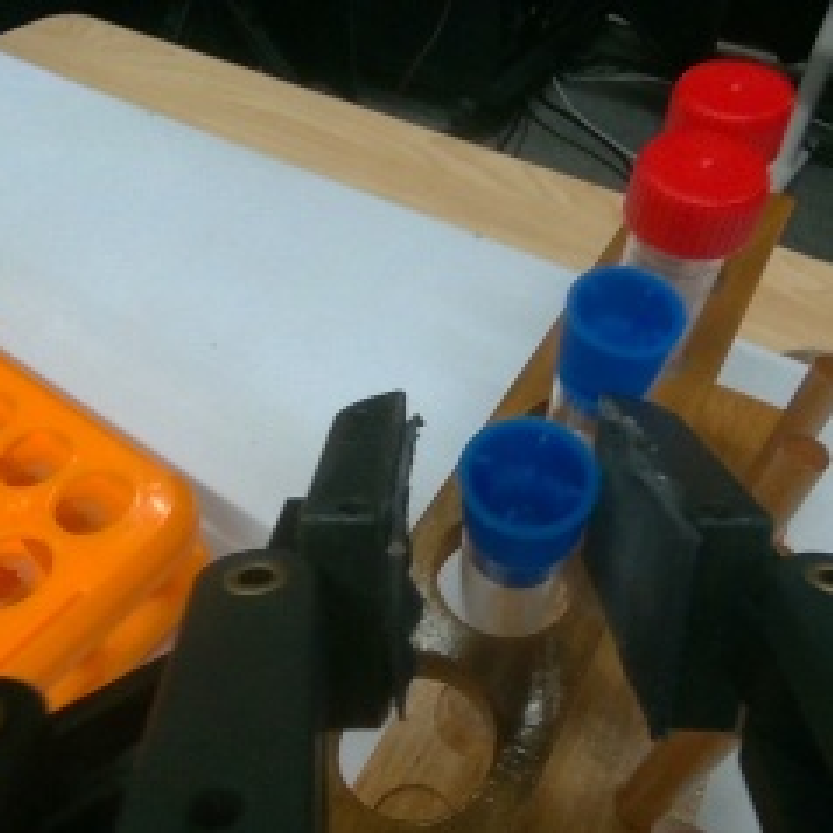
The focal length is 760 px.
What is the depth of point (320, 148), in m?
0.41
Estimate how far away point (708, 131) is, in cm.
13.0
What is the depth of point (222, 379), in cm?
26.7
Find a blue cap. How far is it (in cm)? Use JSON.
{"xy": [526, 467], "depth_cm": 8.0}
